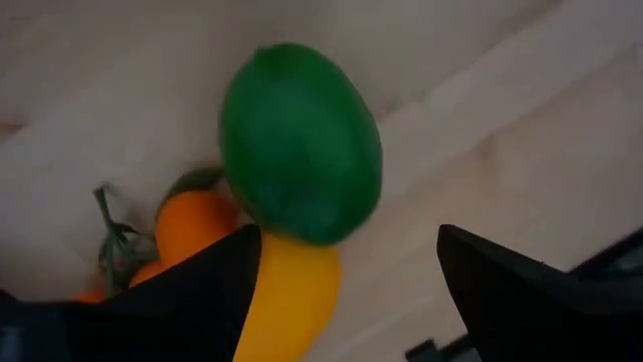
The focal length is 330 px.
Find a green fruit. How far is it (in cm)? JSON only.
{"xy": [299, 137], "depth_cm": 11.6}
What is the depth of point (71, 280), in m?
0.19
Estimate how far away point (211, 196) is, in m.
0.16
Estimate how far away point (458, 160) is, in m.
0.21
